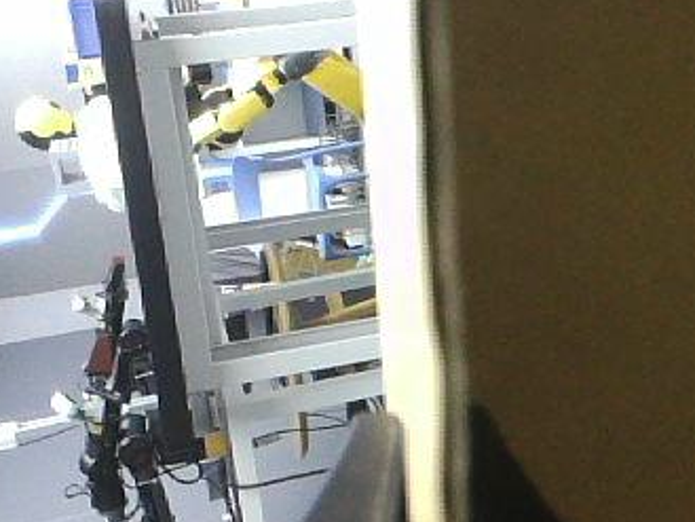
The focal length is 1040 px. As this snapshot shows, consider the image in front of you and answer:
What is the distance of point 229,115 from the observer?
3607mm

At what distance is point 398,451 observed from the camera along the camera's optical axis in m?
0.106

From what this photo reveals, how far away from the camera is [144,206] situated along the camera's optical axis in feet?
5.963

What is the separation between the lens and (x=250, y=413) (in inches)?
88.00

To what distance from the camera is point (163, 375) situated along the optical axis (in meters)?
1.921

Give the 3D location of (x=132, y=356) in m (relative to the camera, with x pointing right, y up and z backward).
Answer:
(-0.413, -0.182, -2.064)

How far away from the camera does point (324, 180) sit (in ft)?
17.548

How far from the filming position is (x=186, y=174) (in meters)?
1.830

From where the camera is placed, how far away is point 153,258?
1851 mm

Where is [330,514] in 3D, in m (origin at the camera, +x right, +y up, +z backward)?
(-0.001, -0.022, -0.093)

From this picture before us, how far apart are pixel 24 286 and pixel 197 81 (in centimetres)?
281.8

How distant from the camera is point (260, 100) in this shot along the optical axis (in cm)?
359.6

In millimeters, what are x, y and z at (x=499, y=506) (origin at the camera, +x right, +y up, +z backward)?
(13, -21, -92)
